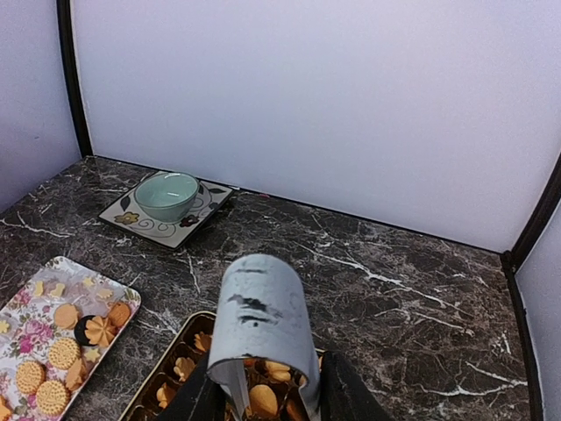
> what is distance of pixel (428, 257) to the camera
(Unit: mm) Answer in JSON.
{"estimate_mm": 497}
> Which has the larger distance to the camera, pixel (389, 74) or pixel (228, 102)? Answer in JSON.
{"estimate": "pixel (228, 102)"}
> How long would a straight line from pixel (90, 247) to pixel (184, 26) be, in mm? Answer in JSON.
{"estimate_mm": 471}
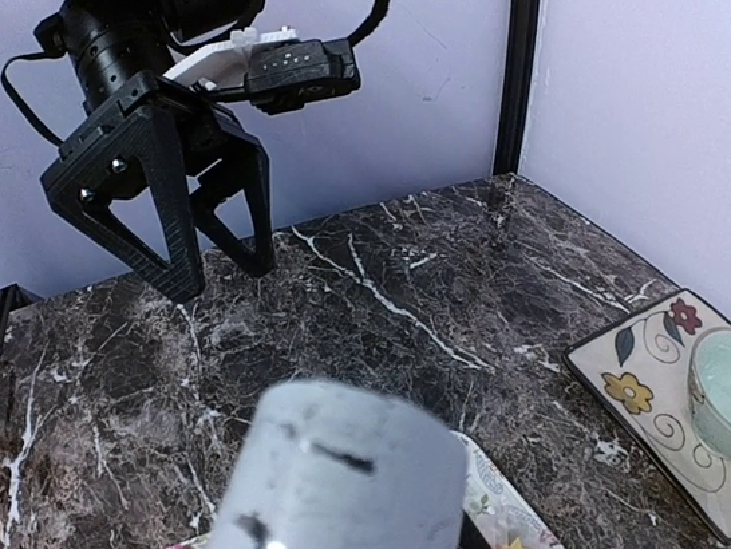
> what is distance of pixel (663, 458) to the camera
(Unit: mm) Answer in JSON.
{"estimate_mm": 264}
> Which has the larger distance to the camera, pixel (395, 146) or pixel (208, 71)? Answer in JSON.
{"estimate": "pixel (395, 146)"}
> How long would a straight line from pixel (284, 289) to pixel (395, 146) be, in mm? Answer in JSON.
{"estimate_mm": 277}
